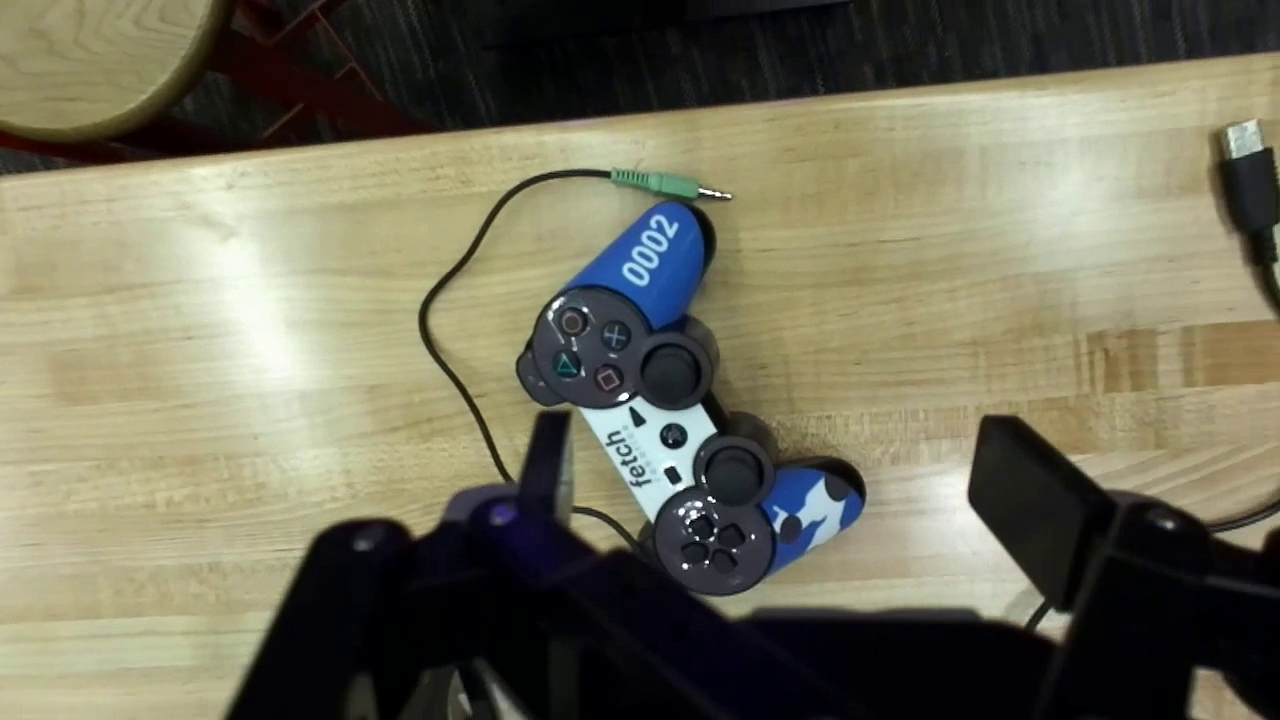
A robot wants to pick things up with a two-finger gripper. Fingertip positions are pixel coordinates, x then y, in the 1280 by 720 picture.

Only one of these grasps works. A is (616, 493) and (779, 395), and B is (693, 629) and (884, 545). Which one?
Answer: A

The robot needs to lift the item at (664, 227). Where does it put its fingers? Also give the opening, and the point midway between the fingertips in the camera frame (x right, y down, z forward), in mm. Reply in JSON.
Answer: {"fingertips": [[596, 465], [754, 373]], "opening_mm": 73, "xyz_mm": [12, 23, 292]}

